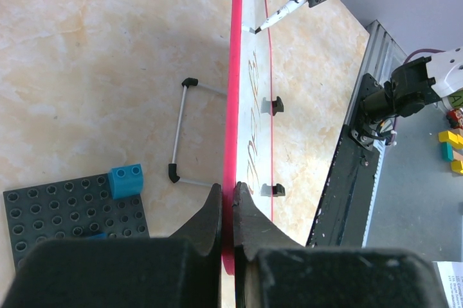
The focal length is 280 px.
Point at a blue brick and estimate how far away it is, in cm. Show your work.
Pixel: (126, 179)
Endpoints: (110, 184), (143, 178)
Span in pixels = √((143 - 110)² + (184 - 178)²) = 34 px
True span ≈ 3.4 cm
Depth = focal length × true span / span in pixels = 280 × 3.4 / 34 = 28.0 cm
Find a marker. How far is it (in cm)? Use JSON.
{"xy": [281, 14], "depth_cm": 25.4}
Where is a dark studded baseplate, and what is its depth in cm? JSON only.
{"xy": [67, 208], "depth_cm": 29.0}
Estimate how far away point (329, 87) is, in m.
0.59
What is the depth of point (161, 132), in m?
0.37
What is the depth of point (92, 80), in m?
0.34
